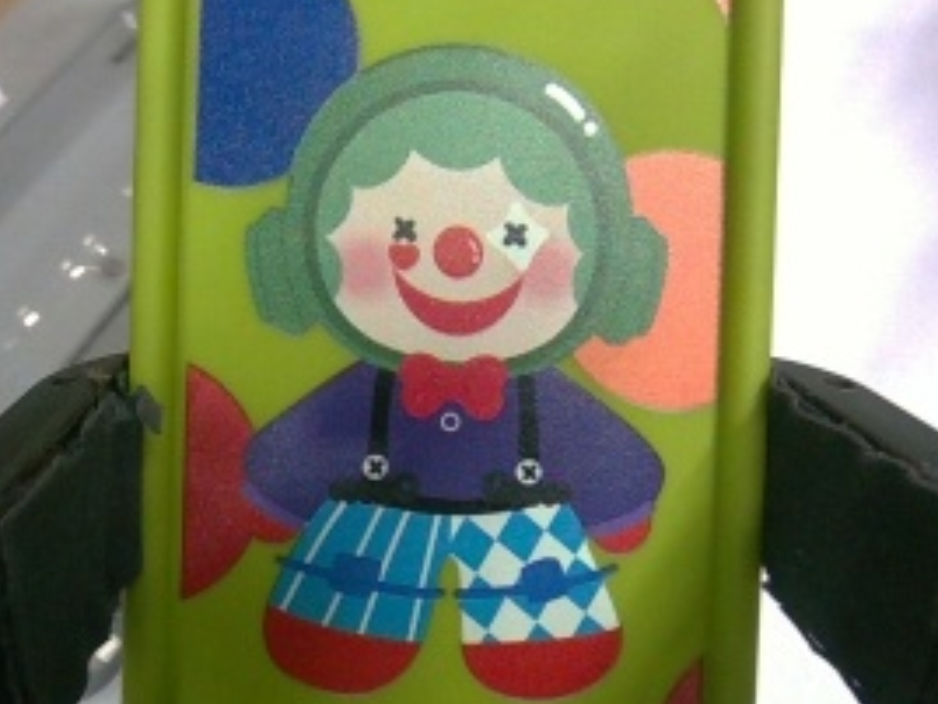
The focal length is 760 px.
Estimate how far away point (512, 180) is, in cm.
8.2
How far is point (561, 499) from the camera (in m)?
0.08
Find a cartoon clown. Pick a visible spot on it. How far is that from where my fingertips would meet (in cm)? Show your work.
Where the fingertips would meet: pixel (432, 425), depth ≈ 11.4 cm
Cartoon clown: pixel (460, 376), depth ≈ 8.3 cm
Forward = object depth - fingertip depth = 8.3 - 11.4 = -3.1 cm
Right of the fingertips ≈ 0.0 cm
Down from the fingertips ≈ -0.7 cm
Distance = √(forward² + right² + down²) = √((-3.1)² + 0.0² + (-0.7)²) = 3.2 cm
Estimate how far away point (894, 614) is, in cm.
6.5
